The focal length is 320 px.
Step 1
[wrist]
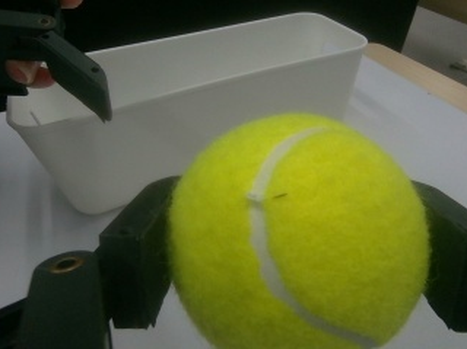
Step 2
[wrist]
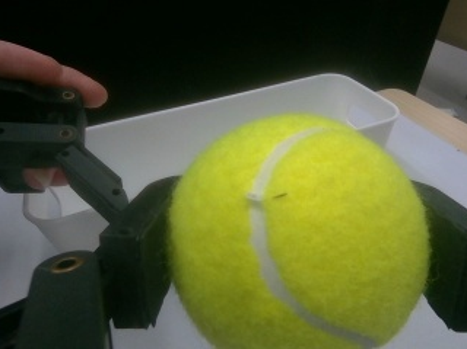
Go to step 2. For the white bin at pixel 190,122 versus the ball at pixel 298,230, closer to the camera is the ball.
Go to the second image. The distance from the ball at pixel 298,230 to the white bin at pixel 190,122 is 23 centimetres.
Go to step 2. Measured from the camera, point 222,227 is 6 centimetres away.
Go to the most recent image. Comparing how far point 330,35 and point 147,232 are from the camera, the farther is point 330,35.
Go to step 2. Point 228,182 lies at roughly 6 centimetres from the camera.
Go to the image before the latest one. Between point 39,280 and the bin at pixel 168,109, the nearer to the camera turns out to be point 39,280.
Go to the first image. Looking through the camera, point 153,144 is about 24 centimetres away.
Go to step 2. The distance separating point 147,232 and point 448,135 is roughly 48 centimetres.
